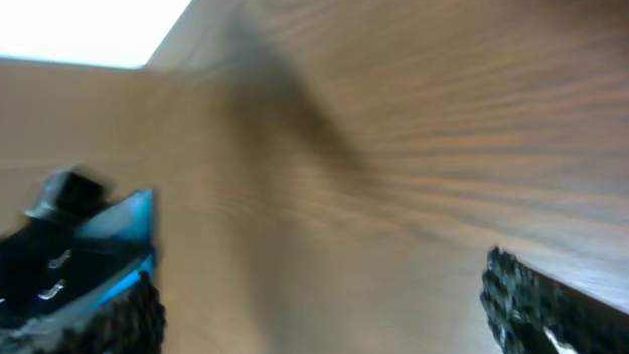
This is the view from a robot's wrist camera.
> nearer the camera? the surface at (493, 104) or the surface at (156, 22)
the surface at (493, 104)
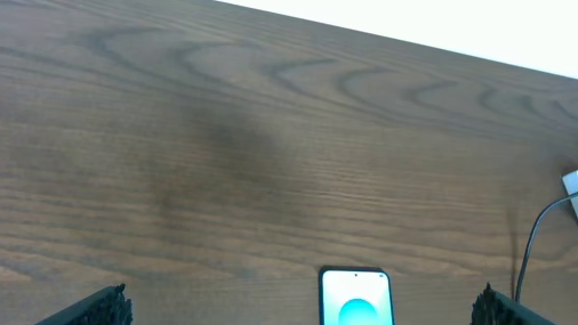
> nearer the camera? the surface at (152, 265) or the surface at (489, 97)
the surface at (152, 265)
